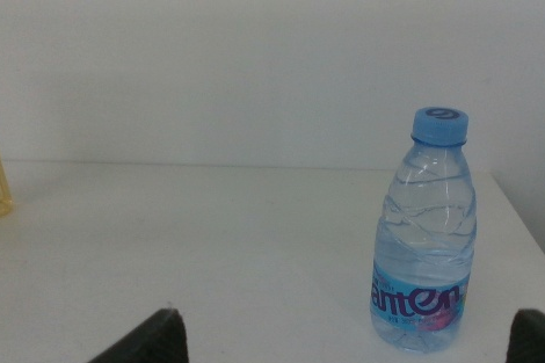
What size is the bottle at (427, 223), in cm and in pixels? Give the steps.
True span ≈ 16.8 cm
Edge pixels: (410, 351), (443, 108)
Span in pixels = √((443 - 410)² + (351 - 108)²) = 245 px
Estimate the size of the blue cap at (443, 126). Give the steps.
True span ≈ 3.0 cm
Edge pixels: (414, 123), (466, 130)
Span in pixels = √((466 - 414)² + (130 - 123)²) = 52 px
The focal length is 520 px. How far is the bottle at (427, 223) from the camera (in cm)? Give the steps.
Distance = focal length · true span / span in pixels = 520 · 16.8 / 245 = 35.7 cm
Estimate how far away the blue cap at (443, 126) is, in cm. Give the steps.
Distance = focal length · true span / span in pixels = 520 · 3.0 / 52 = 30.0 cm
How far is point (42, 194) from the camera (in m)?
0.564
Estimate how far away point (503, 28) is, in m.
0.580
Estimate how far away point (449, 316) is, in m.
0.351
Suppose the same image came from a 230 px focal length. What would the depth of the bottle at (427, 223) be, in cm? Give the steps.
Distance = focal length · true span / span in pixels = 230 · 16.8 / 245 = 15.8 cm
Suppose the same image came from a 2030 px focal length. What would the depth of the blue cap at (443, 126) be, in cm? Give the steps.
Distance = focal length · true span / span in pixels = 2030 · 3.0 / 52 = 117.1 cm
